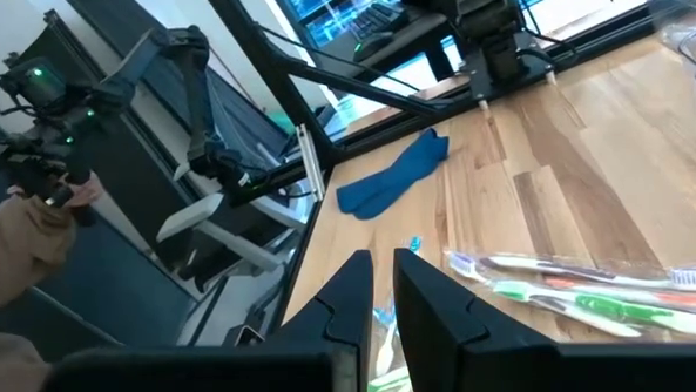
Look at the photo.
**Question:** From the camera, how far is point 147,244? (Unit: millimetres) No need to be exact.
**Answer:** Roughly 2632 mm.

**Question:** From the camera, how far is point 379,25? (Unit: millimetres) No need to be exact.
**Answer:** Roughly 1115 mm.

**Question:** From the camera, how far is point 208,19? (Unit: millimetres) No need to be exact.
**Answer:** Roughly 3413 mm.

